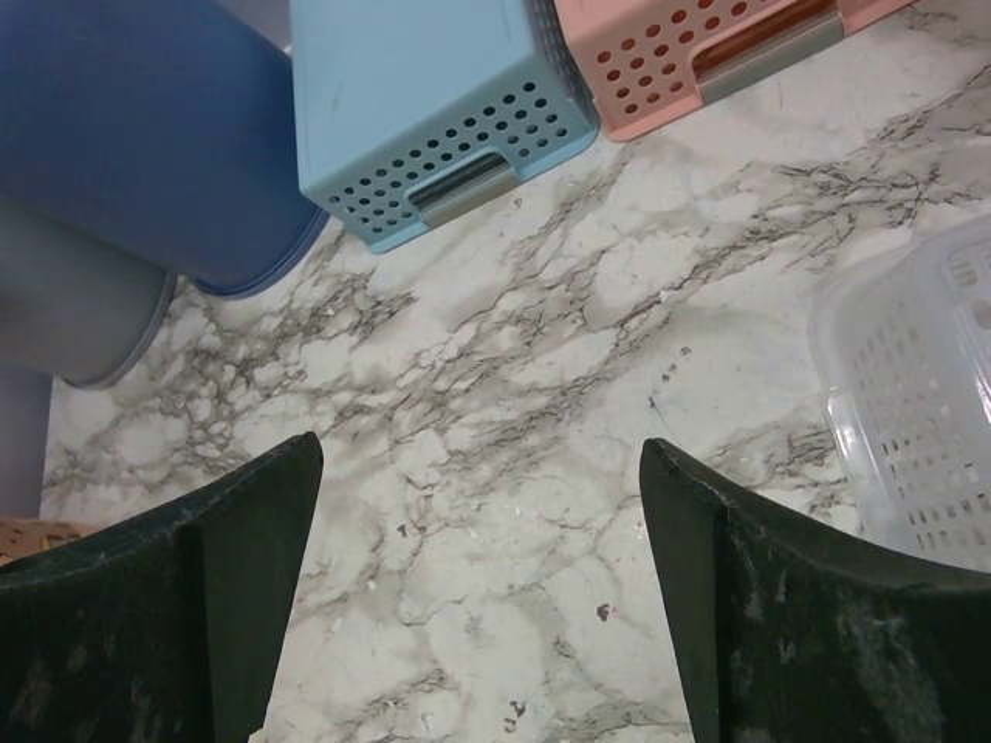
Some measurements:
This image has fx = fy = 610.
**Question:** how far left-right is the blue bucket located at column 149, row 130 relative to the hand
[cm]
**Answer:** About 23.4 cm left.

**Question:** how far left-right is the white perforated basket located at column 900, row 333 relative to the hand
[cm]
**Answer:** About 16.1 cm right.

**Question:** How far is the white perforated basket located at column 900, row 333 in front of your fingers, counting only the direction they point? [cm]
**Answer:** About 8.0 cm, forward only.

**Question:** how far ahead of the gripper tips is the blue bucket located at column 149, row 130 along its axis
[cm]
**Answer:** I'd say 31.5 cm.

